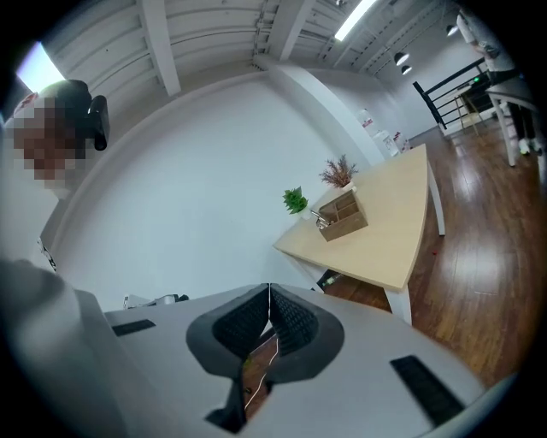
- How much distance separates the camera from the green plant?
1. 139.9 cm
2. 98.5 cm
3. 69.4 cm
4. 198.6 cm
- 2
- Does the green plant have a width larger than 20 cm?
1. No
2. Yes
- 1
